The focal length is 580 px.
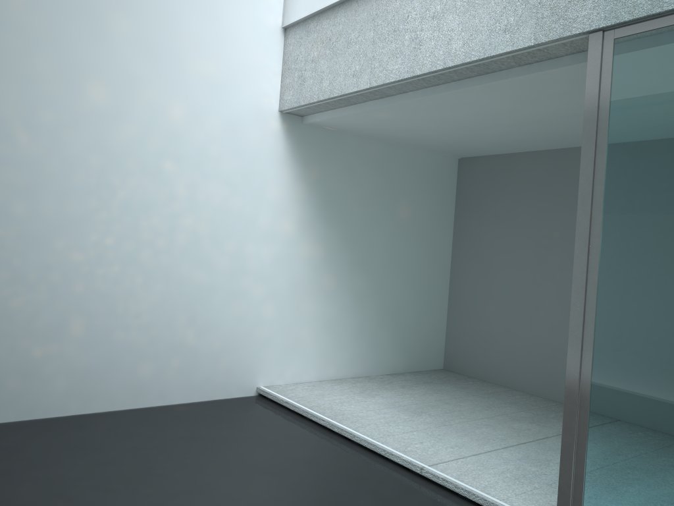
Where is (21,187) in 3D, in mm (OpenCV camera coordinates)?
(-1803, -259, 3332)

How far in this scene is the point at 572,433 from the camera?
7.69 ft

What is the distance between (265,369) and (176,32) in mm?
2449

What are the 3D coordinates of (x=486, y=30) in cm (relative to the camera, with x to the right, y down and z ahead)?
(72, -98, 282)

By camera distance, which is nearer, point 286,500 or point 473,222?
point 286,500

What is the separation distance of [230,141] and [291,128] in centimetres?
52

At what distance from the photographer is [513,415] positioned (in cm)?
407

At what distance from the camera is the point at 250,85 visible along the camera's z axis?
4192 mm

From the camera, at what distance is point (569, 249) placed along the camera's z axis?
15.0 feet

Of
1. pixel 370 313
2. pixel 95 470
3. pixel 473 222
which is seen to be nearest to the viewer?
pixel 95 470

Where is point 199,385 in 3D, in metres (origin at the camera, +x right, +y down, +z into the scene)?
(-0.95, 1.05, 4.03)

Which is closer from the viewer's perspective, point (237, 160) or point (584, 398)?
point (584, 398)

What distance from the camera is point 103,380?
3640mm

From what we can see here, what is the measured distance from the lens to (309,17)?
161 inches

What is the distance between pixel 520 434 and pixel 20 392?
3.00 m

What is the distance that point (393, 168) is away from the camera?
5.05 meters

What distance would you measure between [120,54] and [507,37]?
2347 mm

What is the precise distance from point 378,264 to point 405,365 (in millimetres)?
976

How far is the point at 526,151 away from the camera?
4.93m

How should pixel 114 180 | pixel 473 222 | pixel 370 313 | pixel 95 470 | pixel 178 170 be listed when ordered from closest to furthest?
pixel 95 470, pixel 114 180, pixel 178 170, pixel 370 313, pixel 473 222

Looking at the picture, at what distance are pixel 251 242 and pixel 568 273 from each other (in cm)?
247

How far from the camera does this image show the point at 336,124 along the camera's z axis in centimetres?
445
